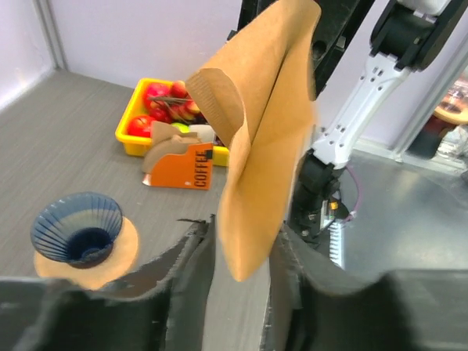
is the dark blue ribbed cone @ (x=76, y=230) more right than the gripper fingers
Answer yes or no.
No.

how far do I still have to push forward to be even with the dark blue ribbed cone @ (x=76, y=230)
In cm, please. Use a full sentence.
To be level with the dark blue ribbed cone @ (x=76, y=230), the gripper must still advance 13.0 centimetres.

